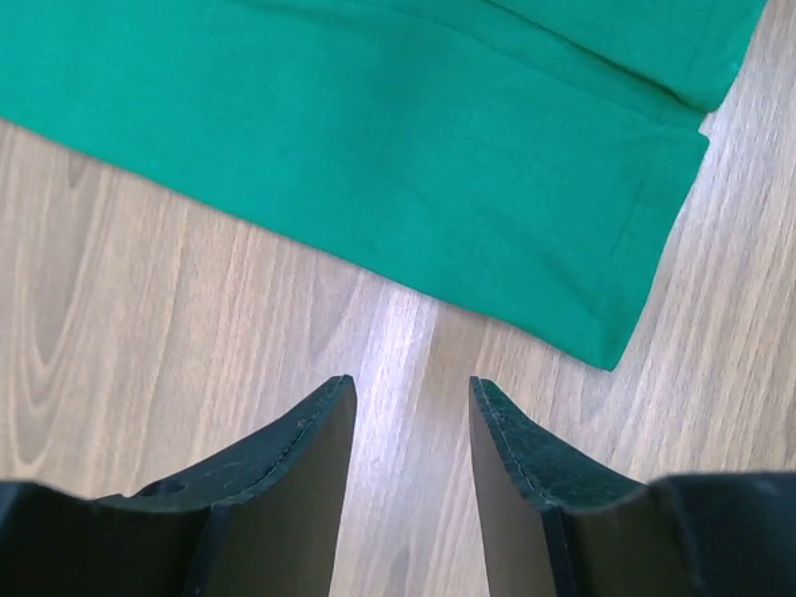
Measured at the fingertips, my distance to the green cloth located at (497, 152) is 6 inches.
